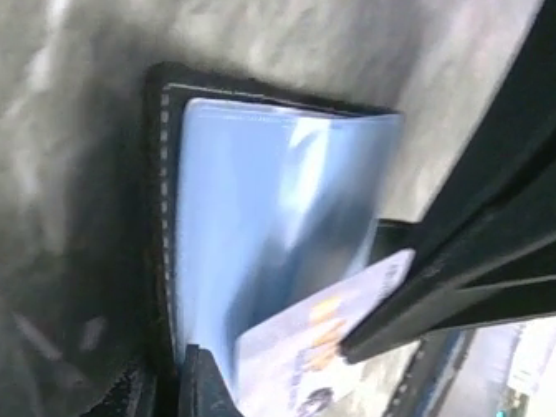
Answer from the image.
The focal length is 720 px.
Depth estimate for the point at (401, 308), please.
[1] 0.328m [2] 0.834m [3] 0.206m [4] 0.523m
3

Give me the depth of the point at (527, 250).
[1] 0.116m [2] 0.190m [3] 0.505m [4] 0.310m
2

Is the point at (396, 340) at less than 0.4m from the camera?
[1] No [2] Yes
2

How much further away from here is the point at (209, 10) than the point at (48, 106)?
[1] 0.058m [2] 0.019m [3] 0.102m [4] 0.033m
4

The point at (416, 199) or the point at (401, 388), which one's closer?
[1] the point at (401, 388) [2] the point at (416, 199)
2

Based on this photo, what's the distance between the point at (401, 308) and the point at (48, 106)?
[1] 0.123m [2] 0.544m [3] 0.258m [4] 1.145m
1

